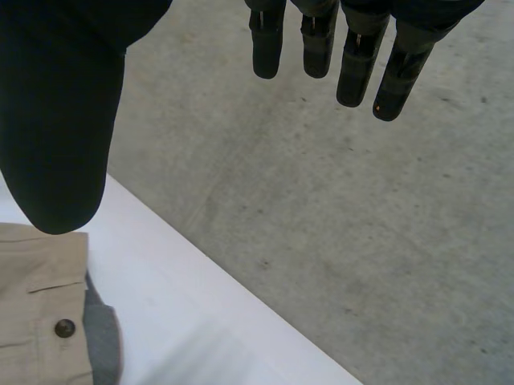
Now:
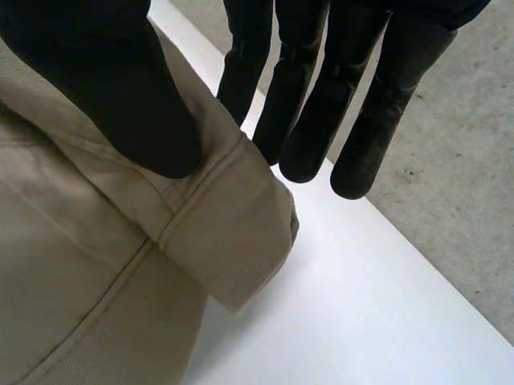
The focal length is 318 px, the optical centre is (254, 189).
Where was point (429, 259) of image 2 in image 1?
[287, 320]
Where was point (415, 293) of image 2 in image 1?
[273, 351]
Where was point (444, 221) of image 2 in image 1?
[291, 293]
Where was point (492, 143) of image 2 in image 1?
[306, 239]
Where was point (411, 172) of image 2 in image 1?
[265, 262]
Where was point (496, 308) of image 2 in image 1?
[330, 345]
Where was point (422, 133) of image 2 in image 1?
[267, 235]
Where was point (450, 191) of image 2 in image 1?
[290, 272]
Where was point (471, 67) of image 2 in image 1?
[286, 193]
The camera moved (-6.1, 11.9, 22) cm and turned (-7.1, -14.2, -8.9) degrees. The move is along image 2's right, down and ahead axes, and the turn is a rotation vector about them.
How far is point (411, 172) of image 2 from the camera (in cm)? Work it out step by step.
Match in image 1: (265, 262)
Lens distortion: small
Corrected for the turn = (265, 262) rotated by (7.1, 14.2, 8.9) degrees = (336, 230)
Disparity in x = 336 - 411 = -75 px
Pixels from centre = 336 - 254 = 82 px
Depth = (focal length * move right - pixels from centre * move ahead) / disparity = (318 * (-6.1) - 82 * 22) / (-75) = (-1939.8 - 1804) / (-75) = -3743.8 / (-75) = 49.9 cm
